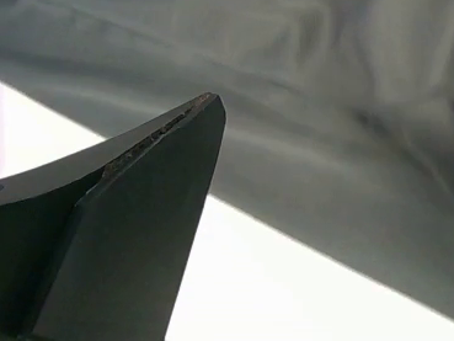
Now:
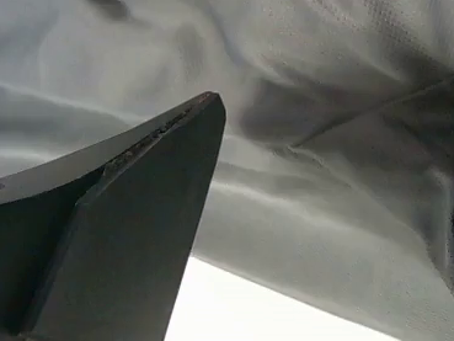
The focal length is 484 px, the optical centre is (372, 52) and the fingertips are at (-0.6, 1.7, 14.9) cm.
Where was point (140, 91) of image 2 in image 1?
[257, 51]
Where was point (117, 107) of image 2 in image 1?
[233, 60]
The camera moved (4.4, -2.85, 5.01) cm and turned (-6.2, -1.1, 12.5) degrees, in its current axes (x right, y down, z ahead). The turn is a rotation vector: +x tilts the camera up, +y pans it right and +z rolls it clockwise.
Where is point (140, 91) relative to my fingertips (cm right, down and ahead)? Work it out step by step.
In image 1: (257, 51)
Lens distortion: small
Without the rotation = (257, 51) rotated by (6.2, 1.1, -12.5) degrees = (263, 23)
Parallax in x = 263 − 140 = 123 px
Pixels from centre = 263 − 372 = -109 px
Depth = (focal length × move right − pixels from centre × move ahead) ÷ parallax = (484 × 4.4 − (-109) × 5.01) ÷ 123 = (2129.6 − (-546.09)) ÷ 123 = 2675.69 ÷ 123 = 21.8 cm
Right of the camera = (x − centre x) × depth ÷ focal length = (140 − 372) × 21.8 ÷ 484 = -10.4 cm
Down from the camera = (y − centre y) × depth ÷ focal length = (91 − 52) × 21.8 ÷ 484 = 1.8 cm
Offset = (right, down, depth) − fingertips = (-10.4, 1.8, 21.8) − (-0.6, 1.7, 14.9) = (-9.8, 0.1, 6.9) cm
Would closing now pinch that exact spot? no
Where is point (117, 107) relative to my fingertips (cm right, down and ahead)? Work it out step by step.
In image 1: (233, 60)
Lens distortion: small
Without the rotation = (233, 60) rotated by (6.2, 1.1, -12.5) degrees = (242, 37)
Parallax in x = 242 − 117 = 125 px
Pixels from centre = 242 − 372 = -130 px
Depth = (focal length × move right − pixels from centre × move ahead) ÷ parallax = (484 × 4.4 − (-130) × 5.01) ÷ 125 = (2129.6 − (-651.3)) ÷ 125 = 2780.9 ÷ 125 = 22.2 cm
Right of the camera = (x − centre x) × depth ÷ focal length = (117 − 372) × 22.2 ÷ 484 = -11.7 cm
Down from the camera = (y − centre y) × depth ÷ focal length = (107 − 52) × 22.2 ÷ 484 = 2.5 cm
Offset = (right, down, depth) − fingertips = (-11.7, 2.5, 22.2) − (-0.6, 1.7, 14.9) = (-11.1, 0.8, 7.3) cm
Would closing now pinch that exact spot? no
